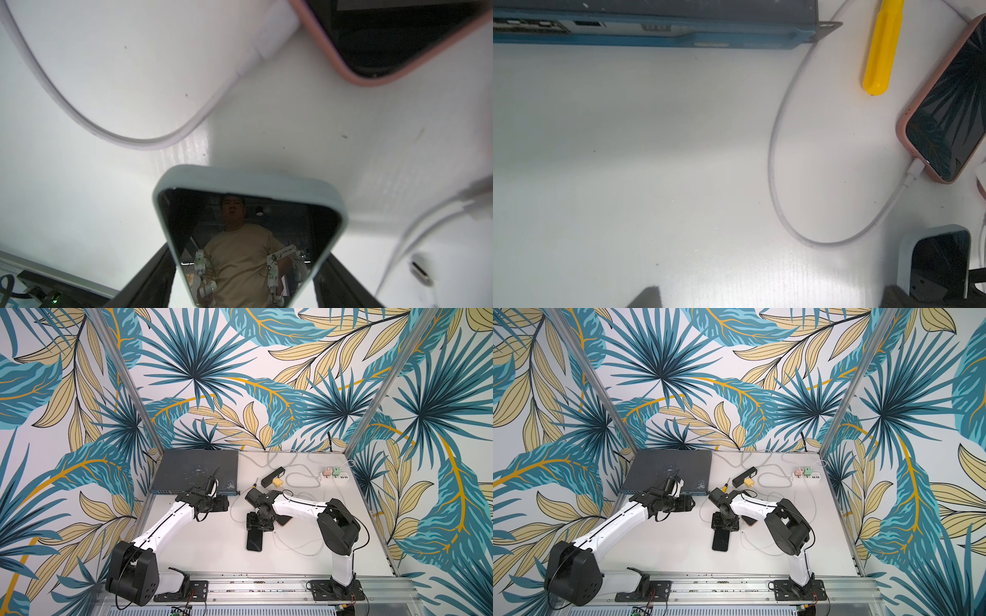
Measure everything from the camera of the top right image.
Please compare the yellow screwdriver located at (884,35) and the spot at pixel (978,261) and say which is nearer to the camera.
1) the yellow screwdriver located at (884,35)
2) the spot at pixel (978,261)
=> 1)
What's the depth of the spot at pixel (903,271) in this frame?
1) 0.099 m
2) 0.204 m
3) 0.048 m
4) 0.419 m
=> 2)
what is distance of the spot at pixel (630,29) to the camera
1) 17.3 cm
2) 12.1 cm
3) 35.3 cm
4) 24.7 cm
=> 1)
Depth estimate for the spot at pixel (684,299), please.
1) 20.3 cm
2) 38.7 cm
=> 1)
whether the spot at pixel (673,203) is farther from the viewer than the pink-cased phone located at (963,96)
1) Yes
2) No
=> 2)
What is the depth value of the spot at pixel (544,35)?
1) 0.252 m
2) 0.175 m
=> 2)
